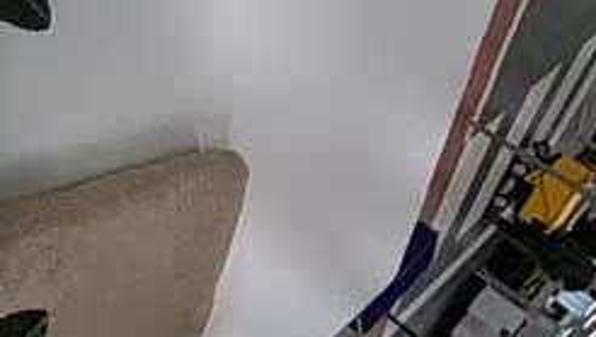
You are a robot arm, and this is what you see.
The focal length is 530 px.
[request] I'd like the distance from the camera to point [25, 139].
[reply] Close to 0.230 m.
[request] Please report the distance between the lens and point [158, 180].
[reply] Looks like 0.283 m.
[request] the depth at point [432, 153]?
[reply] It's about 0.675 m away.
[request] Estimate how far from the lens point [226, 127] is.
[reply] I'd estimate 0.332 m.
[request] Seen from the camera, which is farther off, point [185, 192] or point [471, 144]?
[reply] Looks like point [471, 144].
